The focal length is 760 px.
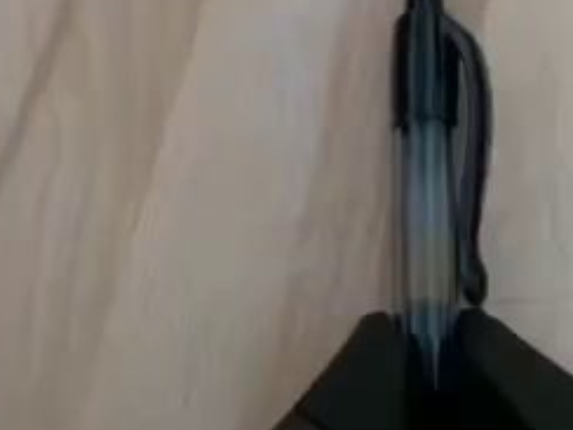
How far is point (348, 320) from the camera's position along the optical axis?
11.2cm

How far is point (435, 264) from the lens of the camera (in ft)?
0.339

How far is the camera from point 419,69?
110mm

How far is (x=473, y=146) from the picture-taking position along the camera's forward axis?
109mm

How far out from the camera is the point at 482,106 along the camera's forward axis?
0.111 meters

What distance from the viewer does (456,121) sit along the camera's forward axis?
10.9 cm

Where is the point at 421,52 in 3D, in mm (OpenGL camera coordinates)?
(20, 24, -110)

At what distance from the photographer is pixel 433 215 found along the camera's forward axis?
0.105 m

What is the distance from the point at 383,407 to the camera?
2.91 inches

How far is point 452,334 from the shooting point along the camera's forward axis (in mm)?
97
